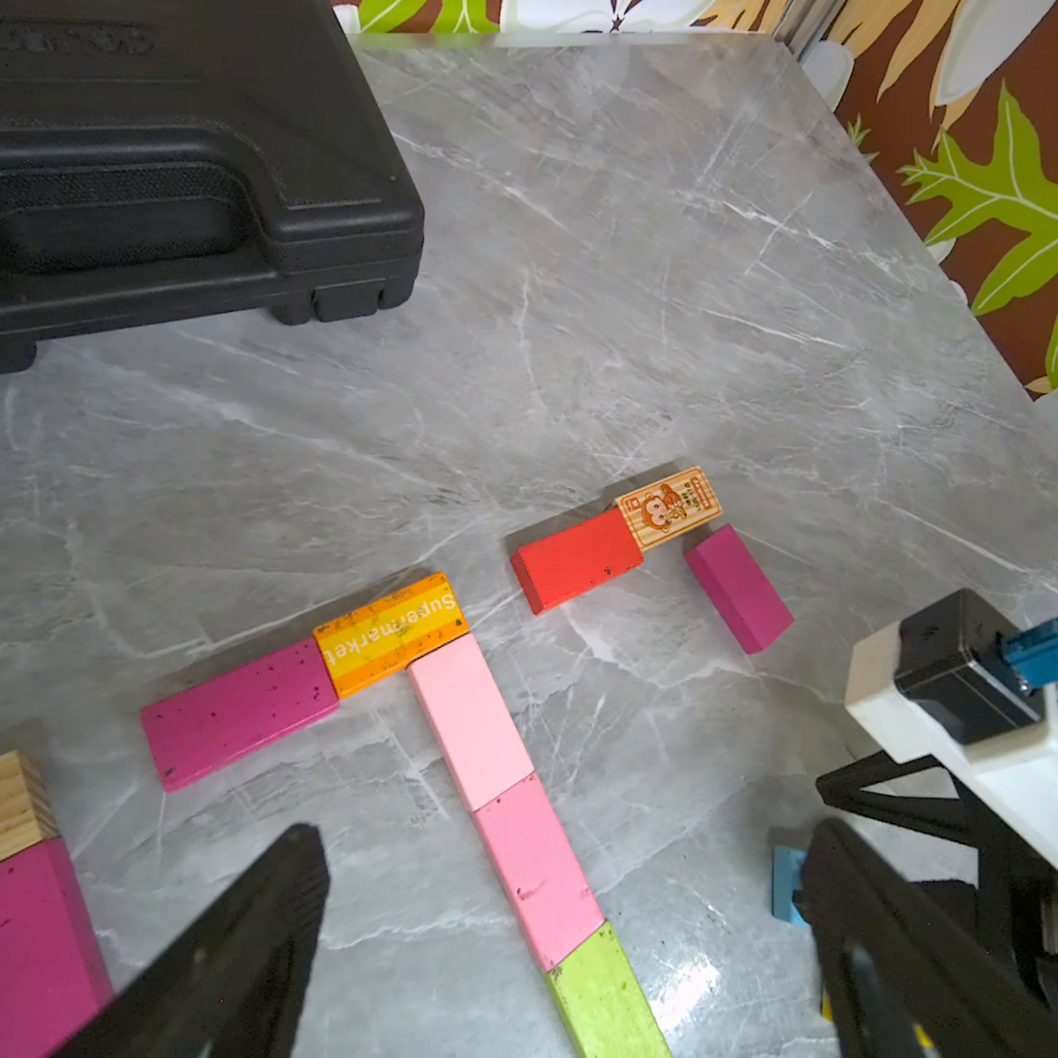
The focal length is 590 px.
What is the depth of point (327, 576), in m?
0.257
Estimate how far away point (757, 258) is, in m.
0.438
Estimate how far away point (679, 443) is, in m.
0.351
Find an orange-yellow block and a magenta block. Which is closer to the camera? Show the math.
Orange-yellow block: at (370, 644), depth ≈ 24.0 cm
Magenta block: at (735, 582), depth ≈ 31.3 cm
Compare the depths: 24.0 < 31.3
Closer to the camera: orange-yellow block
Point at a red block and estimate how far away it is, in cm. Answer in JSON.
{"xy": [577, 560], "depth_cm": 28.5}
